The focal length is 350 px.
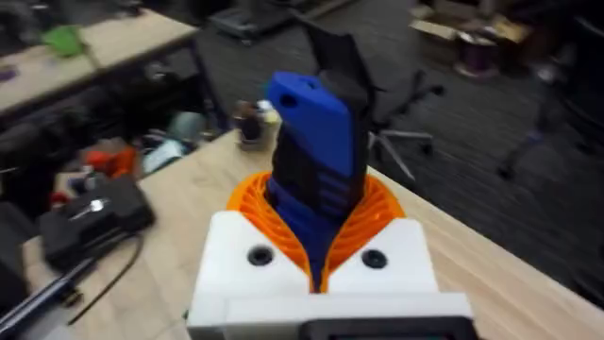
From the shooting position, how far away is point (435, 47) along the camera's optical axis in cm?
362.4

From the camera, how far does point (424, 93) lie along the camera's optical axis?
100.94 inches

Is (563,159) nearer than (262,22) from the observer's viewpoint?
Yes

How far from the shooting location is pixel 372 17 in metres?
4.560

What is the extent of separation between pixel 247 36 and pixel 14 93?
271.6 centimetres

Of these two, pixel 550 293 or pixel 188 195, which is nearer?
pixel 550 293

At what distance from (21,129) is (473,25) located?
376.3 centimetres

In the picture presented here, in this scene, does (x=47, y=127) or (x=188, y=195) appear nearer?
(x=188, y=195)

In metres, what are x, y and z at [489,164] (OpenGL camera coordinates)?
(1.155, -0.001, -2.179)

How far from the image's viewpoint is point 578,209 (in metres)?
1.829

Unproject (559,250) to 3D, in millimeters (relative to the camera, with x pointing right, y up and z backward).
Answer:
(1223, -417, -1666)

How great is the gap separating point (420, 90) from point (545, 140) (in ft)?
3.072

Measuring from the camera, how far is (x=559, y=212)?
1.826m

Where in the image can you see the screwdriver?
(316,142)

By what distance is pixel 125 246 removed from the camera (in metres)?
0.801

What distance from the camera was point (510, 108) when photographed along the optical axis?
2.627 metres

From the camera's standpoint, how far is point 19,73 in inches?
89.25

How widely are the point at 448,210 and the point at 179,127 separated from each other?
1492 mm
